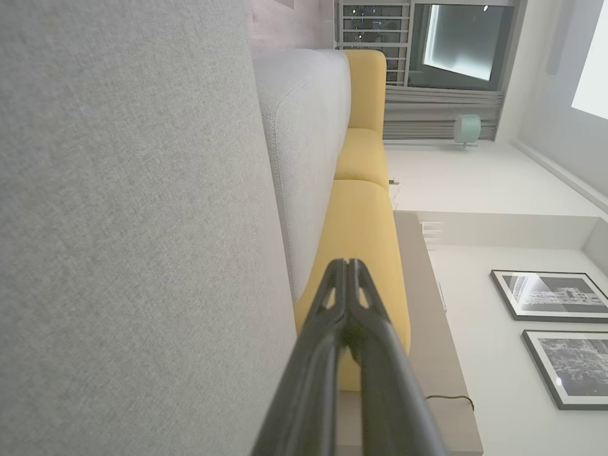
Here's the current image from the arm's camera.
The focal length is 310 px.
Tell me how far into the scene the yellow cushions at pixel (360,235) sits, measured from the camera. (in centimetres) Depth: 126.9 cm.
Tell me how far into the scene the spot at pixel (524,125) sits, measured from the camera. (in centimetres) Depth: 338.9 cm.
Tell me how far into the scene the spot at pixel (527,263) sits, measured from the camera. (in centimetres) Depth: 193.2 cm.
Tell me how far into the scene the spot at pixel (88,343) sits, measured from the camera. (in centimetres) Depth: 15.9 cm.
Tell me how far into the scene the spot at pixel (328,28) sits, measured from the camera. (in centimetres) Depth: 345.5 cm.
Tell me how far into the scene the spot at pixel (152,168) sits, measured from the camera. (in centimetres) Depth: 19.8 cm.
